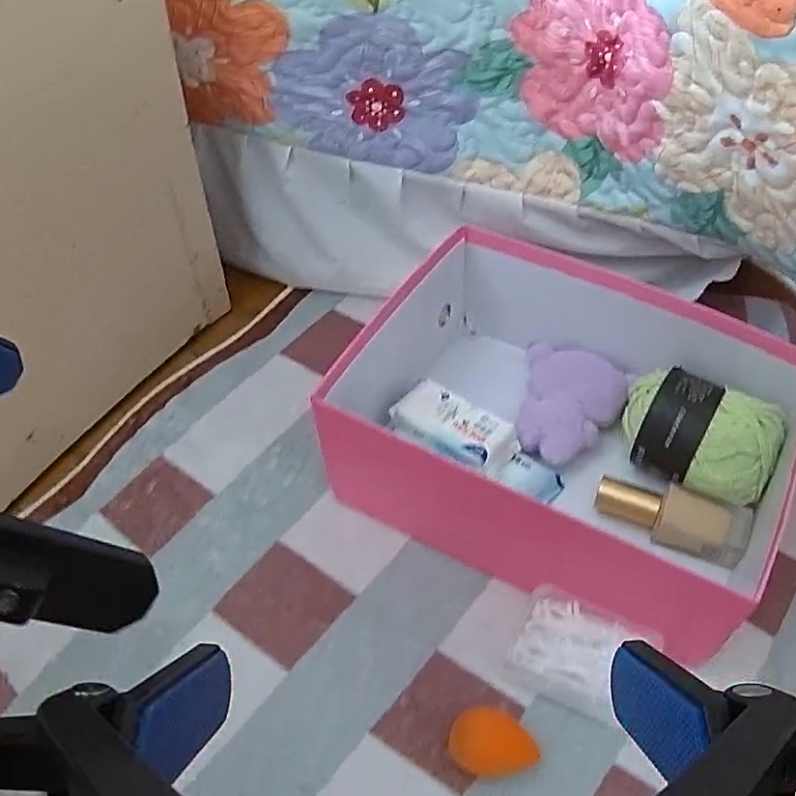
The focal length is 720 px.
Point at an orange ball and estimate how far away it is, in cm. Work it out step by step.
Location: (489, 744)
Opposite edges: (448, 741), (536, 741)
Apparent span = 536 − 448 = 88 px
Actual span ≈ 5.0 cm
Distance = focal length × actual span / apparent span = 720 × 5.0 / 88 = 40.9 cm
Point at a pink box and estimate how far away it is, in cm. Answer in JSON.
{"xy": [463, 321], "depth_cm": 58.7}
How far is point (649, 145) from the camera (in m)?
0.441
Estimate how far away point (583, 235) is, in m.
0.548
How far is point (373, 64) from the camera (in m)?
0.483
